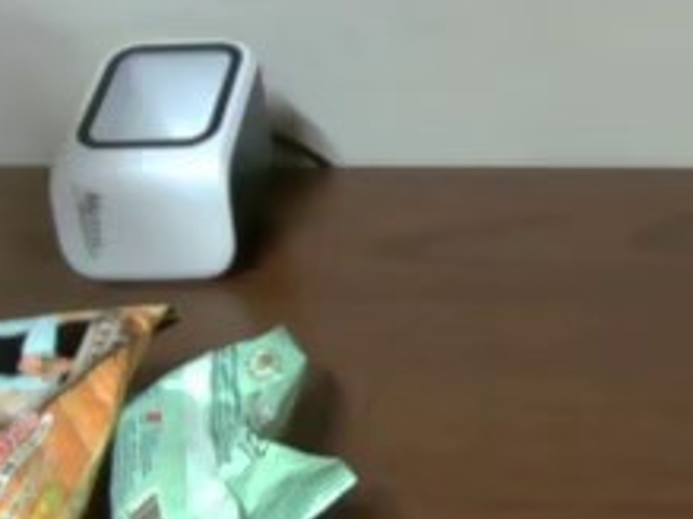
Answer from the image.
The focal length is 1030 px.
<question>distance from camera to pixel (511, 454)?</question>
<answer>37.4 cm</answer>
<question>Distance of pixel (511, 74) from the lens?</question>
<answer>58.7 cm</answer>
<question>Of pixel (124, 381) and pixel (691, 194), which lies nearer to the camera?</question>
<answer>pixel (124, 381)</answer>
